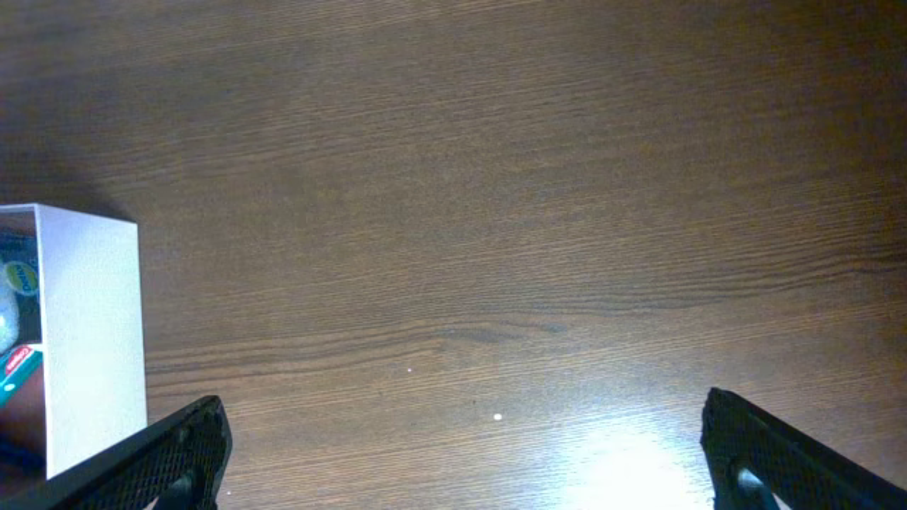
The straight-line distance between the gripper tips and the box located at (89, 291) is 0.326 meters.
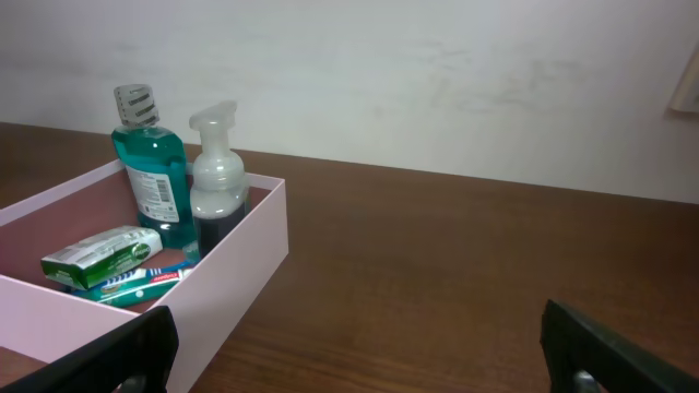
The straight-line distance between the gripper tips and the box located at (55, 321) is 0.234 meters.
